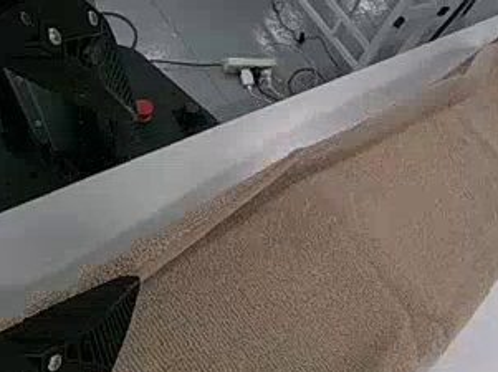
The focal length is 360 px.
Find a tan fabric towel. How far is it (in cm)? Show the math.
Position in the image: (316, 285)
Edge pixels: (295, 154), (421, 367)
Apparent size = sqrt((421 - 295)^2 + (367 - 154)^2) = 247 px
True size: about 15.7 cm
Distance from the camera = focal length * true size / apparent size = 360 * 15.7 / 247 = 22.9 cm
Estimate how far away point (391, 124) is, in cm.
30.5
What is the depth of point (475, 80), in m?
0.367
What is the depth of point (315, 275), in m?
0.223
